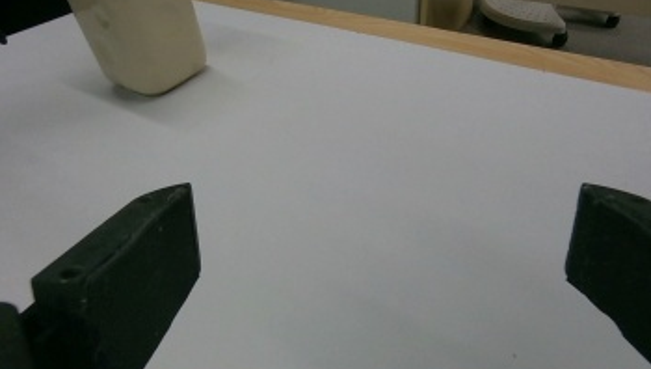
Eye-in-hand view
Q1. Is the spot at pixel (x=387, y=43) or the spot at pixel (x=622, y=129) the nearer one?
A1. spot at pixel (x=622, y=129)

Q2. What's farther from the viewpoint: the spot at pixel (x=289, y=328) or the spot at pixel (x=391, y=62)?
A2. spot at pixel (x=391, y=62)

Q3. Is the spot at pixel (x=224, y=347) more remote from the camera than the spot at pixel (x=378, y=47)?
A3. No.

Q4. What's the range from the camera to the spot at pixel (x=186, y=362) in centimetres? No need to be exact. Just the number.
A4. 19

Q5. I want to know how far the spot at pixel (x=391, y=62) is from the spot at pixel (x=622, y=129). [centimetres] No need to be exact. Just the number.
A5. 20

